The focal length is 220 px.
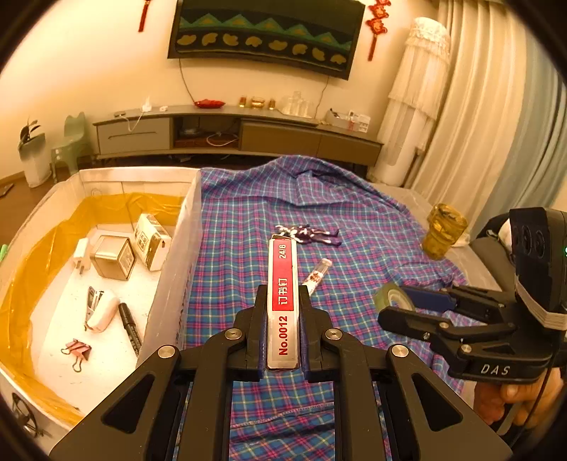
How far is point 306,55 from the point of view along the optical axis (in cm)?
124.0

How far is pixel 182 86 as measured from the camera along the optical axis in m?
1.27

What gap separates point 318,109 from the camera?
5.487 ft

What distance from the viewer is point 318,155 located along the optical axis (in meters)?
1.59

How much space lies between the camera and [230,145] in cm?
144.6

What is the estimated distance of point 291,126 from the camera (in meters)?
1.41

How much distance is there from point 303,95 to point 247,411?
1958 millimetres

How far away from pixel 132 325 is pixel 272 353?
0.21 meters

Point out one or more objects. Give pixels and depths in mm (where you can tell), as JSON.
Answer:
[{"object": "binder clip", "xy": [76, 351]}, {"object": "stapler", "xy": [99, 309], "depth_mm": 186}, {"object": "yellow glass jar", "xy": [443, 231]}, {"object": "marker", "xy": [129, 328], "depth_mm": 191}, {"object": "white container", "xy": [177, 270]}, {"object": "metal tin", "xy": [113, 257], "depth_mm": 220}]

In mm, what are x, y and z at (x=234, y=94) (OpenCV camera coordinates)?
(-359, -1107, 1444)

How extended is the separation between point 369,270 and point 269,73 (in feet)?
5.57

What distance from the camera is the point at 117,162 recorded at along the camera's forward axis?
1366 millimetres

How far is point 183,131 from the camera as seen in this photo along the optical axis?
4.560 ft

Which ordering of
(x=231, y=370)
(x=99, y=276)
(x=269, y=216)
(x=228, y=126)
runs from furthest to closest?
(x=228, y=126) > (x=269, y=216) > (x=99, y=276) > (x=231, y=370)

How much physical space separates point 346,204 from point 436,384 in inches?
18.13

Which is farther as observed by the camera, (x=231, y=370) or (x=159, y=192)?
(x=159, y=192)

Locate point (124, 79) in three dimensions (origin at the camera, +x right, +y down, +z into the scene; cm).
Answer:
(-122.6, -122.5, 104.5)

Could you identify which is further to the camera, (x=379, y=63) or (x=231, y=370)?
(x=379, y=63)
